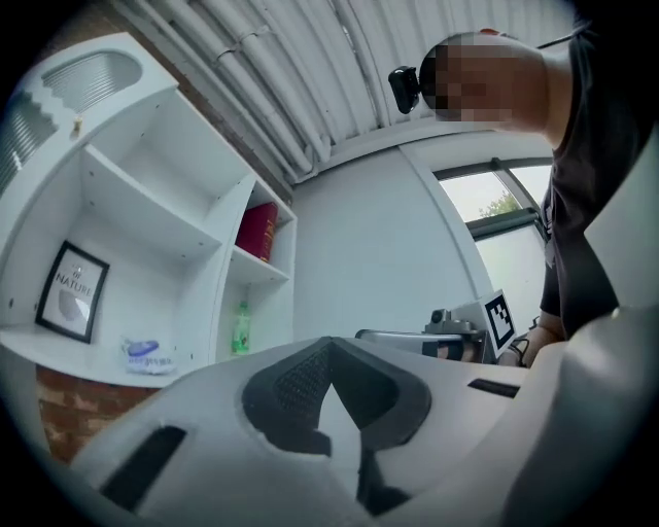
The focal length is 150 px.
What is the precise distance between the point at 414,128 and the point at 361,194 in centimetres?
79.5

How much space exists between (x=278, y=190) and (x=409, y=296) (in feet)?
4.010

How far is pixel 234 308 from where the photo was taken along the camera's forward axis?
1.795 feet

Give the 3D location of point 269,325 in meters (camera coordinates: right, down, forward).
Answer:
(-0.231, 0.244, 0.542)

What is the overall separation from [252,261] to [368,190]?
95.4 centimetres

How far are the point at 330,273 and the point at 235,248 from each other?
23.89 inches

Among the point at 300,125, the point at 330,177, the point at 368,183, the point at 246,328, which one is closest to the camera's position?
the point at 246,328

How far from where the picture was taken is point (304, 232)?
114.4 centimetres

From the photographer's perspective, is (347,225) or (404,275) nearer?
(404,275)

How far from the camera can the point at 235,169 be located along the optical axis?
0.461 meters

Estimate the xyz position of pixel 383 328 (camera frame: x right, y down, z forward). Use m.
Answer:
(0.251, 0.318, 0.678)

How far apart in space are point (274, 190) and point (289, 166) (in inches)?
9.02

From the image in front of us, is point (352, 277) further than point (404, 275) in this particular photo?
Yes

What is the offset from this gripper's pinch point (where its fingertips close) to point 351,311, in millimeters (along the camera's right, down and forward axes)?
(103, 205, 668)

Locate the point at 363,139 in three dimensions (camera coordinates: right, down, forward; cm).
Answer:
(29.5, -107.0, 113.7)

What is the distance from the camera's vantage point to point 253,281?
1.946ft

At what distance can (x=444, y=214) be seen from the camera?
748mm

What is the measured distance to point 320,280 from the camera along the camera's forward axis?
925mm

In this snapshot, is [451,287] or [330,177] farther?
[330,177]

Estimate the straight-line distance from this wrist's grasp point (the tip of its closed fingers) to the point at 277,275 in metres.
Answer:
0.481

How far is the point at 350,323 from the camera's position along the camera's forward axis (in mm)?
754

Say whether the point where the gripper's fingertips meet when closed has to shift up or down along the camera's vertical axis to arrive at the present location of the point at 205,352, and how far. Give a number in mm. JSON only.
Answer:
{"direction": "down", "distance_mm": 135}

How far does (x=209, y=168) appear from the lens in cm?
43.2

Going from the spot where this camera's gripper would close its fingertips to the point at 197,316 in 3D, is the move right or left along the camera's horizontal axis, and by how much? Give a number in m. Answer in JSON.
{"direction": "left", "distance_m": 0.322}

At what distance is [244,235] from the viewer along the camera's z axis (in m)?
0.544

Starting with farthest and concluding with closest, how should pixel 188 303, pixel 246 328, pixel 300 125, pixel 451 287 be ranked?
pixel 300 125 → pixel 451 287 → pixel 246 328 → pixel 188 303

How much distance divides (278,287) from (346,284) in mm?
391
